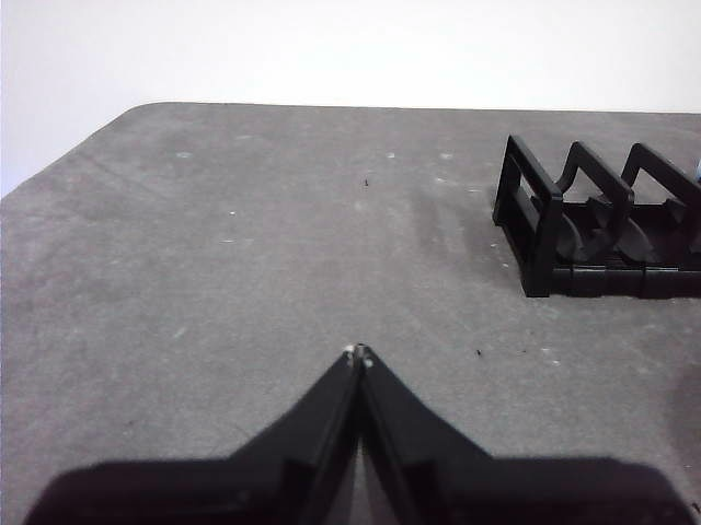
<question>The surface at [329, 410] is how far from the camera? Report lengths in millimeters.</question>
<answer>93 millimeters</answer>
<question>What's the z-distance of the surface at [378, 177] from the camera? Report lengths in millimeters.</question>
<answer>524 millimeters</answer>
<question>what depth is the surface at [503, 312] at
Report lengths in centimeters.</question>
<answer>33.8 centimeters</answer>
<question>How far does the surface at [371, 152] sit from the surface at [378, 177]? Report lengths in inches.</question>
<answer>2.9 inches</answer>
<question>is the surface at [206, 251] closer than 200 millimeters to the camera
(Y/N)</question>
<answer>N</answer>
